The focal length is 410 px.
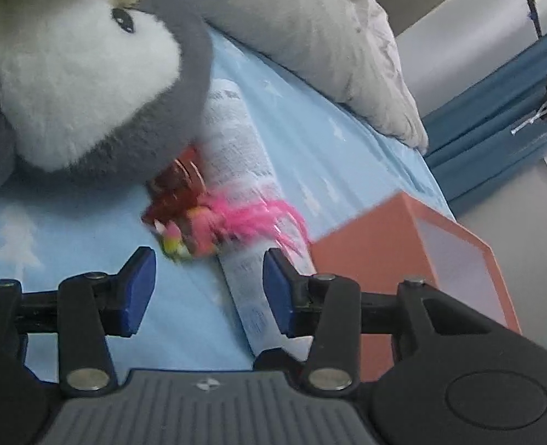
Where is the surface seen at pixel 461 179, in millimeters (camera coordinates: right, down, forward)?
(1091, -212, 2189)

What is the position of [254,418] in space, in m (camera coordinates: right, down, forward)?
(-0.002, 0.029, 0.056)

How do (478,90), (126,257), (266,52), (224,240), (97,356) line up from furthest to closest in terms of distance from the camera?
(478,90) → (266,52) → (224,240) → (126,257) → (97,356)

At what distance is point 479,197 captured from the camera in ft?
7.163

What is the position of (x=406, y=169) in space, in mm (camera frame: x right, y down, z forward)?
(252, -93, 742)

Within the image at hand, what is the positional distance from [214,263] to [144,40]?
16.0 cm

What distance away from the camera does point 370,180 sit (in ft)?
1.889

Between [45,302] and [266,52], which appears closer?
[45,302]

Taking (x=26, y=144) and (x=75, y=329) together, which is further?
(x=26, y=144)

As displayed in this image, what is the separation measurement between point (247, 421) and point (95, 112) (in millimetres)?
140

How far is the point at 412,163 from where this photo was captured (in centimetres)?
80.9

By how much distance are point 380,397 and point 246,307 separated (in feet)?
0.672

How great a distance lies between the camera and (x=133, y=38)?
0.524 feet

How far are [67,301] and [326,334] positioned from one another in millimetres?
57

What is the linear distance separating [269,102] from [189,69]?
0.249m

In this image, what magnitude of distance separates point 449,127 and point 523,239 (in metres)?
0.804

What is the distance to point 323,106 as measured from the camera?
1.806ft

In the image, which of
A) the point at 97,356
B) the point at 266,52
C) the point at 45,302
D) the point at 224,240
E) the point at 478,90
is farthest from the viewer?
the point at 478,90

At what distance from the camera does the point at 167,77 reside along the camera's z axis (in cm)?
18.1

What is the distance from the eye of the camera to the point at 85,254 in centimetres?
20.5

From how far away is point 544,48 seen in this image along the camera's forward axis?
6.043 ft

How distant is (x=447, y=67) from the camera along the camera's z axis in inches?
77.48

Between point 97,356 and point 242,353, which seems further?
point 242,353
